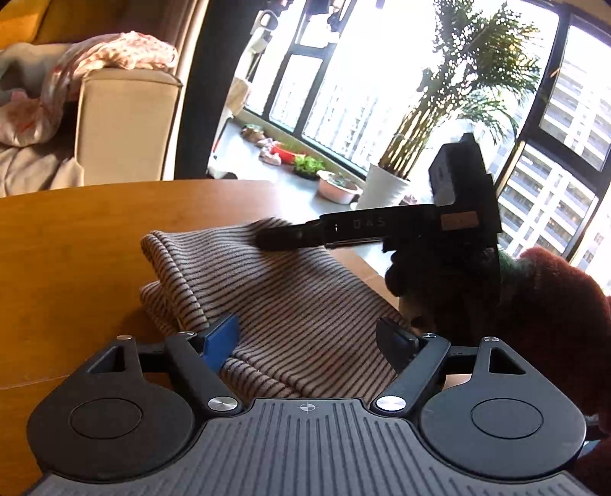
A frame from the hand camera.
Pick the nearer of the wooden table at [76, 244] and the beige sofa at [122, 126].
The wooden table

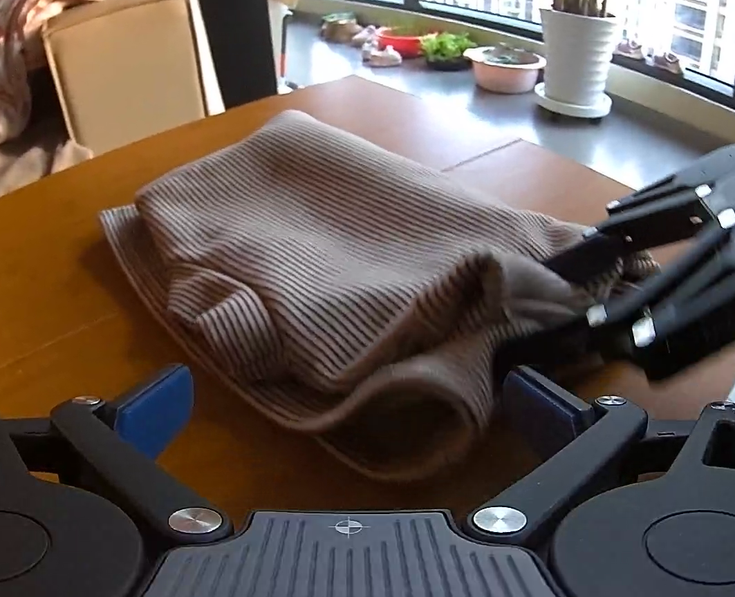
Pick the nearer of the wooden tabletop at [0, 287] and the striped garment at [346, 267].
The striped garment

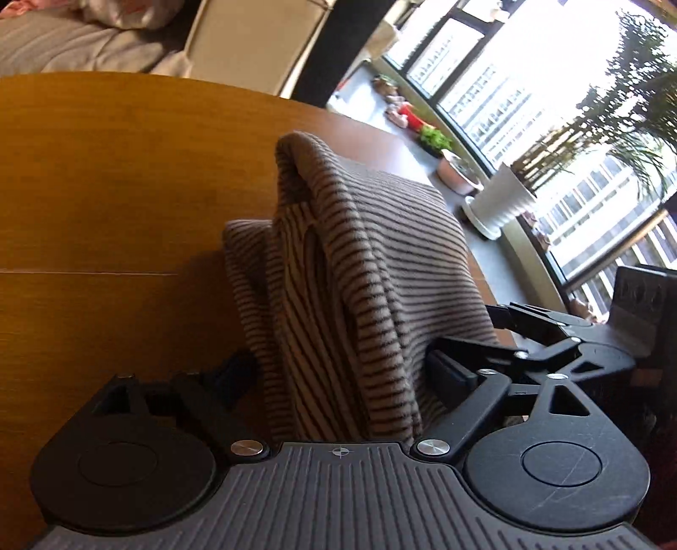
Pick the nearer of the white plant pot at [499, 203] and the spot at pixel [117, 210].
The spot at pixel [117, 210]

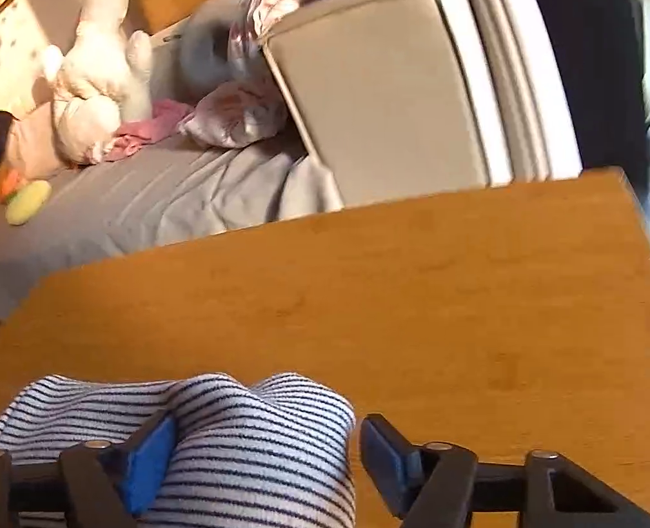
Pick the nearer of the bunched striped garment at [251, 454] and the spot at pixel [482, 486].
The spot at pixel [482, 486]

